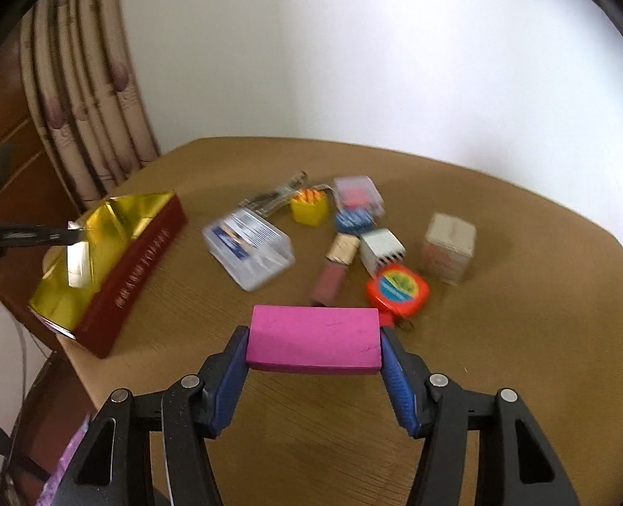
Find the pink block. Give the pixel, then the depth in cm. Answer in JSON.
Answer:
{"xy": [313, 338], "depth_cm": 10.4}

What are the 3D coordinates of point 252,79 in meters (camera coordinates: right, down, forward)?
(-0.143, -0.423, 0.505)

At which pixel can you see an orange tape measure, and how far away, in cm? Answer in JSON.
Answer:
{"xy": [399, 289], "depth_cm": 19.9}

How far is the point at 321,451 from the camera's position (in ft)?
0.444

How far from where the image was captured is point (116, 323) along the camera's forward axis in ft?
0.696

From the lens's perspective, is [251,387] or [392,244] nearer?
[251,387]

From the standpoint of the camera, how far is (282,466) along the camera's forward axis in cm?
12.9

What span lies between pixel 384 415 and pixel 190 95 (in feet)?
2.793

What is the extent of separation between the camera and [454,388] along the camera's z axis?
0.210ft

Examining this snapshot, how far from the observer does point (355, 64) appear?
1.301ft

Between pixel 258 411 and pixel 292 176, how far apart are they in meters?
0.333

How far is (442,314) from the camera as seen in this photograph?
201mm

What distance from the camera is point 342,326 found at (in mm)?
107

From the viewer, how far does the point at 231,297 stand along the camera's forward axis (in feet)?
0.769

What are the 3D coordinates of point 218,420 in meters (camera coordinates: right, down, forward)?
(-0.028, 0.050, 0.060)

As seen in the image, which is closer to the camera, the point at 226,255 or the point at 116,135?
the point at 226,255

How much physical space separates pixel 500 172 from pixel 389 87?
0.275 meters

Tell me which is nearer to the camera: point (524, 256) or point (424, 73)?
point (524, 256)

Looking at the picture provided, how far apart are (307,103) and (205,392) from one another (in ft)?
1.899

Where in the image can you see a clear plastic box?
[249, 247]
